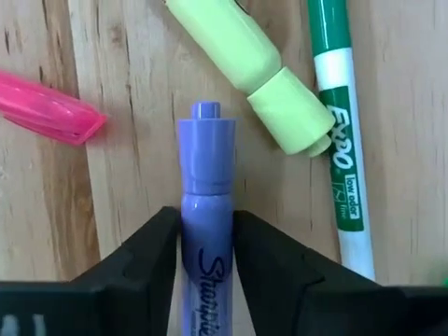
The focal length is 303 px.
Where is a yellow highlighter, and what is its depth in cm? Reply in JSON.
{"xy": [250, 75], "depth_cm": 7.5}
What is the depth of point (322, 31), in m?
0.08
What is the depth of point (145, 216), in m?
0.09
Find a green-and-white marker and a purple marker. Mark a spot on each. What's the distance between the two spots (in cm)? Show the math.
Green-and-white marker: pixel (340, 130), depth ≈ 8.1 cm
Purple marker: pixel (206, 177), depth ≈ 7.9 cm
Difference across the image ≈ 3.9 cm
Depth difference = 8.1 − 7.9 = 0.2 cm
Total distance = √(difference across the image² + depth difference²) = √(3.9² + 0.2²) = 3.9 cm
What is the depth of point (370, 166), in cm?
8.8
